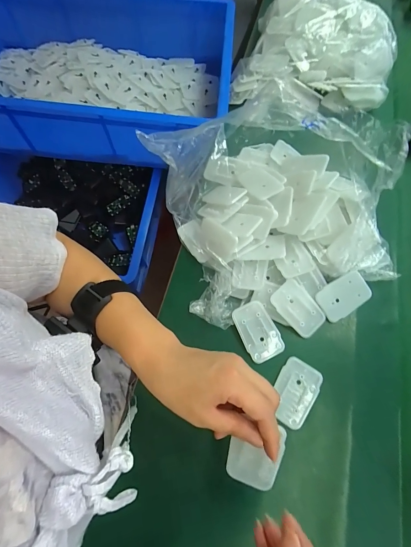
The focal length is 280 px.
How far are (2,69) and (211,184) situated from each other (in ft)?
2.14

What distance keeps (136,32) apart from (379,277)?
2.434 ft

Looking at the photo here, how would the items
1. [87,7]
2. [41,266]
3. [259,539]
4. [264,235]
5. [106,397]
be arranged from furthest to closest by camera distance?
1. [87,7]
2. [264,235]
3. [106,397]
4. [41,266]
5. [259,539]

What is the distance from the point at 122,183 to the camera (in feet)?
2.23

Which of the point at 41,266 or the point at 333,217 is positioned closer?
the point at 41,266

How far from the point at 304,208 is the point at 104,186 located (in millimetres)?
527

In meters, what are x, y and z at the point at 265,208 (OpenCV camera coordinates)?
(0.081, -0.087, 0.368)

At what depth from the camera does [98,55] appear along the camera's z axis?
0.64 m

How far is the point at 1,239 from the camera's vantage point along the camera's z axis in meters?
0.22

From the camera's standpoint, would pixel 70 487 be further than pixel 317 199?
No

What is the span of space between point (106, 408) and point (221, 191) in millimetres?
328

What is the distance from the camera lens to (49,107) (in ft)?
1.57

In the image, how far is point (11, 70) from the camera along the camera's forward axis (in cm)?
64.9

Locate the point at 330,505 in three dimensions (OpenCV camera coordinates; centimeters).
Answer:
(12.4, 23.1, 28.5)

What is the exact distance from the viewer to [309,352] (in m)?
0.34

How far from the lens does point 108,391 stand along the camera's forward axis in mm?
331

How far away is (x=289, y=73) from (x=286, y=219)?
0.957 feet

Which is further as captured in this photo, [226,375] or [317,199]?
[317,199]

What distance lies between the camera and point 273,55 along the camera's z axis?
1.561ft

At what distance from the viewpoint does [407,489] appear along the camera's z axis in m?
0.30

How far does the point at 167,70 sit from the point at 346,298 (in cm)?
65.5

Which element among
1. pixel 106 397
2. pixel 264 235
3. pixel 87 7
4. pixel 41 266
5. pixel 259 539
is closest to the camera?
pixel 259 539

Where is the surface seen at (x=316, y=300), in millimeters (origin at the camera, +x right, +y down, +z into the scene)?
(141, 33, 352)
